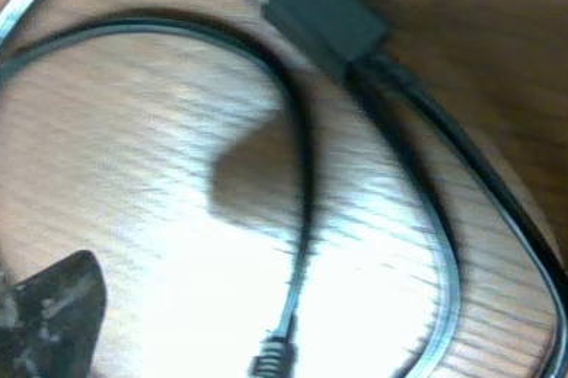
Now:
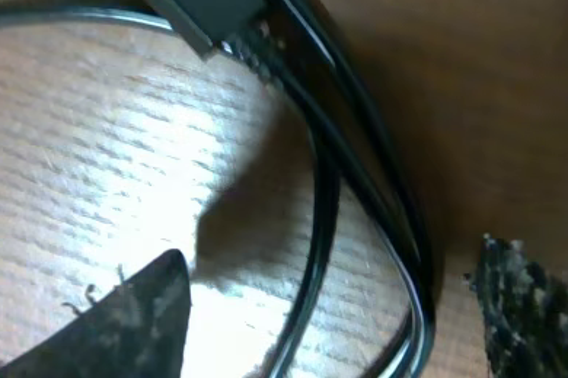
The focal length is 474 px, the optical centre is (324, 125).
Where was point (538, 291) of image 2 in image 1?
on the gripper
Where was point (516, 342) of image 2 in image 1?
on the gripper
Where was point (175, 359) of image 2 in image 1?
on the gripper
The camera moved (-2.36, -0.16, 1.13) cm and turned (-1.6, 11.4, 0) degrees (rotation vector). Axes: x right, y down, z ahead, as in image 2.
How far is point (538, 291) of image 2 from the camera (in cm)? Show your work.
Match in image 1: it moves with the camera, so can't triangulate
Depth: about 7.5 cm
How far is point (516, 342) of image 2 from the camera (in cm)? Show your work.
Match in image 1: it moves with the camera, so can't triangulate
Depth: about 7.5 cm
